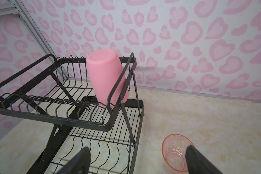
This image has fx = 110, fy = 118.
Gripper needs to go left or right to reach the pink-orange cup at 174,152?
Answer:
right
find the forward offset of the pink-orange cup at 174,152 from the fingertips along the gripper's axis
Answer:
160mm
